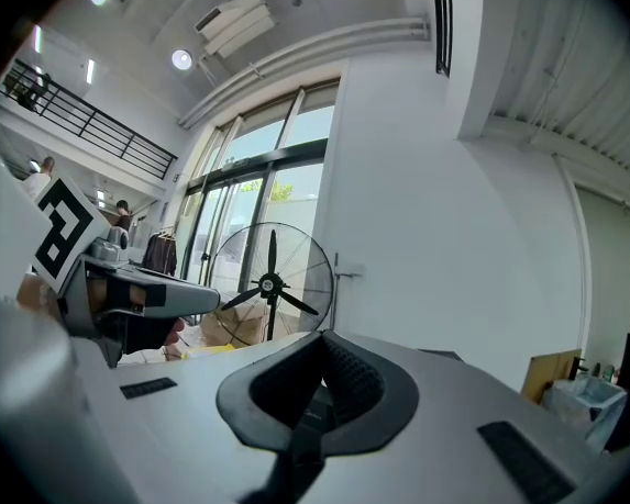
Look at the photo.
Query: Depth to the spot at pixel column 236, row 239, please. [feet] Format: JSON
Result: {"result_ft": 6.4}
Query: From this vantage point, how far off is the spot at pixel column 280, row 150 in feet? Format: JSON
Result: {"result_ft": 6.3}
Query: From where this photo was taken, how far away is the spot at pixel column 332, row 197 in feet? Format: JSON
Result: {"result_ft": 4.0}
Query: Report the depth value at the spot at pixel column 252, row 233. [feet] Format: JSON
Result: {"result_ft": 5.9}
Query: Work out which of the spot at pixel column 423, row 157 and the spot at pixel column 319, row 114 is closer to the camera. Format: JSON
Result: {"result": "spot at pixel column 423, row 157"}
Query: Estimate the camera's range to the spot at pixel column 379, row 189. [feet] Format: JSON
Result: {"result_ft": 3.6}
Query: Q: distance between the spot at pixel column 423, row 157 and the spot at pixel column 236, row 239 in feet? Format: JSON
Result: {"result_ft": 6.8}
